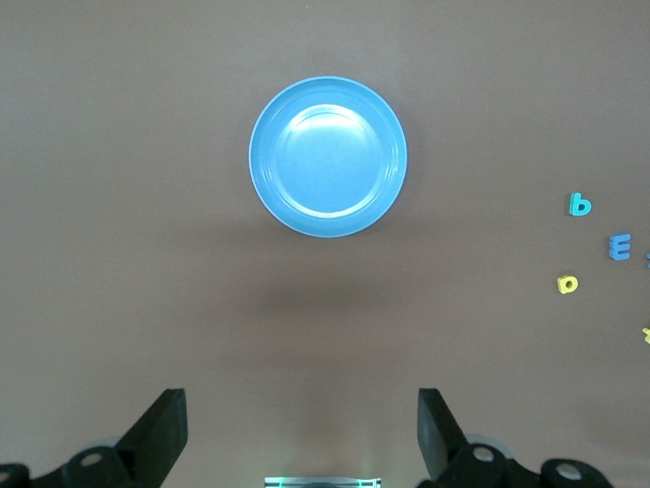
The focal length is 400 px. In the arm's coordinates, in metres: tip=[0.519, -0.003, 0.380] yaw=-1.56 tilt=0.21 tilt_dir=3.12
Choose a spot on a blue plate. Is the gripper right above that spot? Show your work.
Blue plate: pixel (328, 147)
Where the gripper would land: (321, 212)
Error right in the image ≈ 0.011 m
Error up in the image ≈ 0.083 m
Image right, in the arm's axes = (cos(yaw), sin(yaw)) = (cos(-1.56), sin(-1.56)) = (0.011, -1.000)
Image up, in the arm's axes = (-sin(yaw), cos(yaw)) = (1.000, 0.011)
Move = error right · image right + error up · image up = 0.011 · (0.011, -1.000) + 0.083 · (1.000, 0.011) = (0.083, -0.010) m
Goal = tip + move = (0.519, -0.003) + (0.083, -0.010) = (0.602, -0.013) m
Length of the move = √(0.083² + (-0.010)²) = 0.084 m
Lined up (within 0.02 m)? 0.084 ≥ 0.02, so no
